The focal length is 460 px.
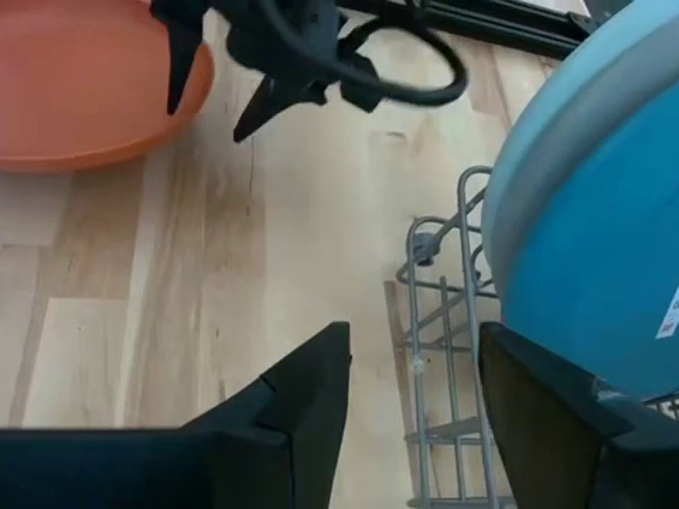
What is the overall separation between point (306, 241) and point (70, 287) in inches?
6.23

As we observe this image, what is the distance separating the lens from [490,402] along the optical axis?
9.5cm

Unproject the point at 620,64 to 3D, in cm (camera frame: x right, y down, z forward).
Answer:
(12.7, -8.6, 19.6)

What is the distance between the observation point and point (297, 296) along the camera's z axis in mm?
335

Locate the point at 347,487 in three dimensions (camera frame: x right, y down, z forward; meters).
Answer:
(0.005, 0.146, 0.285)

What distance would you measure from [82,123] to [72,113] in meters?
0.01

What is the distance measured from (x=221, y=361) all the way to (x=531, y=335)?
0.638 ft

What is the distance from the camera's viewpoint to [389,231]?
0.38 meters

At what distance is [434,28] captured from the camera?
53.4cm

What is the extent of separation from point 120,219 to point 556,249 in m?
0.28

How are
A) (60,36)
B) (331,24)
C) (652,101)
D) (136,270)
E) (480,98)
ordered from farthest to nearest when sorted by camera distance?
(480,98), (60,36), (136,270), (331,24), (652,101)

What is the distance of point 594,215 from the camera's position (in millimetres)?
212

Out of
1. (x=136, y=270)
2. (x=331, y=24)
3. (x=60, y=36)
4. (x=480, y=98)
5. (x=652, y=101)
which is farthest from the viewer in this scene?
(x=480, y=98)

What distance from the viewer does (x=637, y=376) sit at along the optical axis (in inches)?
11.21

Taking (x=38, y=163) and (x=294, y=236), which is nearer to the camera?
(x=38, y=163)

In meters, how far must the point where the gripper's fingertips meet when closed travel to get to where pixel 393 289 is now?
0.25

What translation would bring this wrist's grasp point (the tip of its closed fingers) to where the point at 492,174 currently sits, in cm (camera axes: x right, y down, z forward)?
(7.0, -6.5, 14.9)

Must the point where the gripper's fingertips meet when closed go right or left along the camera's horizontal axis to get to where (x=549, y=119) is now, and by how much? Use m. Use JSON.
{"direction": "right", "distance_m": 0.085}

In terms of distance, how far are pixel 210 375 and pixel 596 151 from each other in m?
0.25

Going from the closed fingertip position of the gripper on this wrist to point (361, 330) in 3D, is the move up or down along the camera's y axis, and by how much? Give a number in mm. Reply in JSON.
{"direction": "down", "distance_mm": 36}

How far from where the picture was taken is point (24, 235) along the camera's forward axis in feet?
1.00

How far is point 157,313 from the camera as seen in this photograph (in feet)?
1.00

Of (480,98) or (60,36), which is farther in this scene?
(480,98)

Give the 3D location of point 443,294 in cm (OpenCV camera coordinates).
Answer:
(8.4, 3.2, 36.4)

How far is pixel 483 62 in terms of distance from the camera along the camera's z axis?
529mm

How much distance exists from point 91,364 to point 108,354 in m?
0.01

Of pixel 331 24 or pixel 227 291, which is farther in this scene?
pixel 227 291
